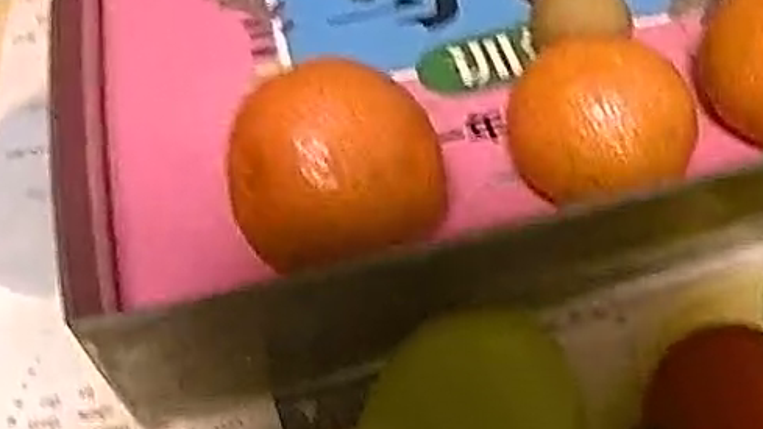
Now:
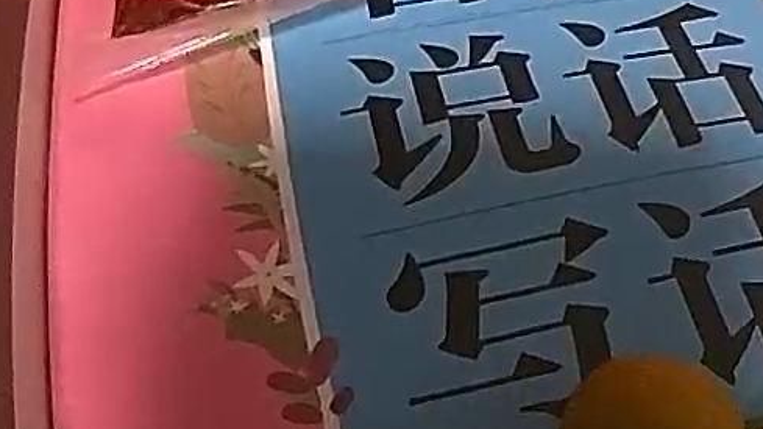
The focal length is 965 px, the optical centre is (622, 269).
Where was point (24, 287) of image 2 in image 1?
out of view
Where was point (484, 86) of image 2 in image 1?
out of view
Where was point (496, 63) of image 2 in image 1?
out of view
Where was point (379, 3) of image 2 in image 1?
out of view
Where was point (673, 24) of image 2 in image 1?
out of view
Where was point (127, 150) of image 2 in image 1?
out of view
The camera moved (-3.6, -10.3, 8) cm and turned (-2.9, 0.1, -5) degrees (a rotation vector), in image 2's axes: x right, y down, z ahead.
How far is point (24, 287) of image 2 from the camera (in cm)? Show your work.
In image 1: out of view, so can't triangulate
Depth: about 14.4 cm
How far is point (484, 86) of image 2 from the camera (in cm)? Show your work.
In image 1: out of view, so can't triangulate
Depth: about 18.9 cm
